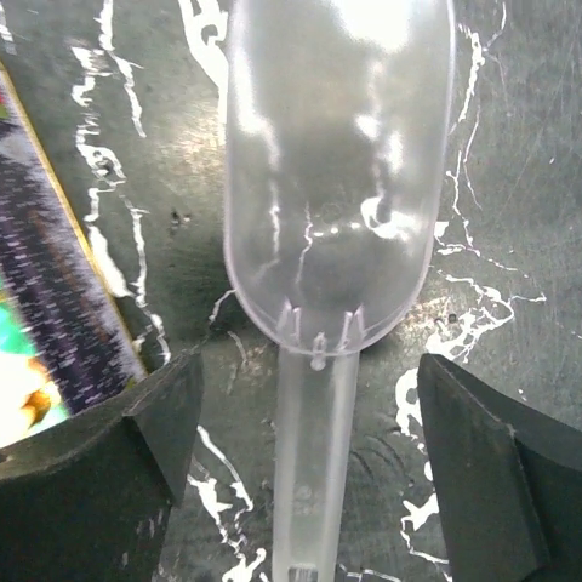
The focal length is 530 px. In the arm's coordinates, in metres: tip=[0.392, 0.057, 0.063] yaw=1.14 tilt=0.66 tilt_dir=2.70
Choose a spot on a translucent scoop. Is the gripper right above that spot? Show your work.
Translucent scoop: pixel (340, 96)
Where the gripper would land: (310, 340)
Gap right in the picture ≈ 0.010 m
Gap up in the picture ≈ 0.077 m
Picture right, in the arm's axes = (cos(yaw), sin(yaw)) = (cos(1.14), sin(1.14)) = (0.418, 0.909)
Picture up, in the arm's axes = (-sin(yaw), cos(yaw)) = (-0.909, 0.418)
Move = gap right · picture right + gap up · picture up = 0.010 · (0.418, 0.909) + 0.077 · (-0.909, 0.418) = (-0.066, 0.041) m
Goal = tip + move = (0.392, 0.057) + (-0.066, 0.041) = (0.326, 0.098) m
Length of the move = √((-0.066)² + 0.041²) = 0.078 m
Lined up (within 0.02 m)? 0.078 ≥ 0.02, so no
